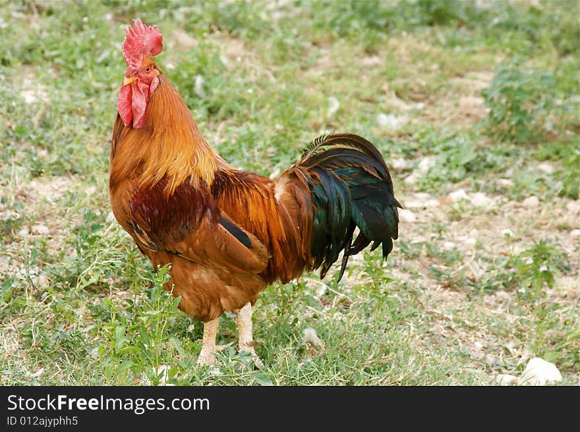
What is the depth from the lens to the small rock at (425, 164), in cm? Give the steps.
Edge pixels: (418, 169), (434, 157)
Actual span across the view ≈ 18.5 cm
Span in the image = √((434 − 418)² + (169 − 157)²) = 20 px
Focal length ≈ 710 px
Distance = focal length × actual span / span in the image = 710 × 18.5 / 20 = 656.8 cm
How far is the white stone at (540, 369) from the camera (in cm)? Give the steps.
Edge pixels: (520, 378), (562, 378)
Actual span across the view ≈ 25.3 cm
Span in the image = 562 − 520 = 42 px
Distance = focal length × actual span / span in the image = 710 × 25.3 / 42 = 427.7 cm
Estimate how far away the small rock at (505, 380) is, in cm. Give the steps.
Edge pixels: (496, 379), (518, 379)
Actual span across the view ≈ 13.5 cm
Span in the image = 518 − 496 = 22 px
Distance = focal length × actual span / span in the image = 710 × 13.5 / 22 = 435.7 cm
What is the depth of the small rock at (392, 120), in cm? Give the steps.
Edge pixels: (376, 118), (407, 121)
Actual span across the view ≈ 30.4 cm
Span in the image = √((407 − 376)² + (121 − 118)²) = 31 px
Distance = focal length × actual span / span in the image = 710 × 30.4 / 31 = 696.3 cm
